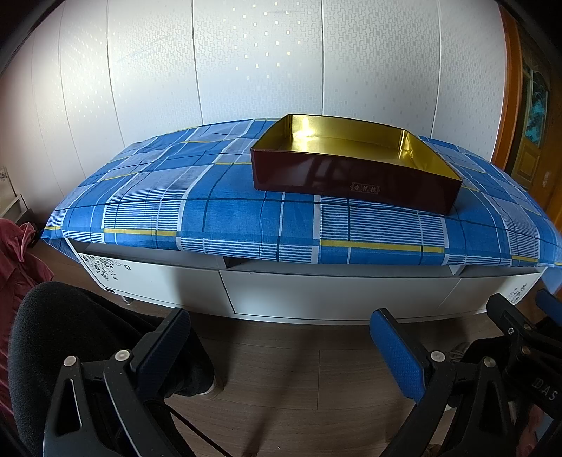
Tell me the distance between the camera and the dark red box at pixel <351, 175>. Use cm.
23.4 centimetres.
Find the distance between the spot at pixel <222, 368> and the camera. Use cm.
50.2 centimetres.
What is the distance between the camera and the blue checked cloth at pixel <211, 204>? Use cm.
27.1 centimetres.
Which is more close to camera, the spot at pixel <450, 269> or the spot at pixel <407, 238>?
The spot at pixel <407, 238>.
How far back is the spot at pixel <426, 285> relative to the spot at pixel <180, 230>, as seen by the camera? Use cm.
9.1 centimetres.
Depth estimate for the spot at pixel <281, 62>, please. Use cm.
48.7 centimetres.
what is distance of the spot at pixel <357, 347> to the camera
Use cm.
53.1 centimetres.
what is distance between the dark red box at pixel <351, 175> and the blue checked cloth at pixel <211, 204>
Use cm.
18.0 centimetres.
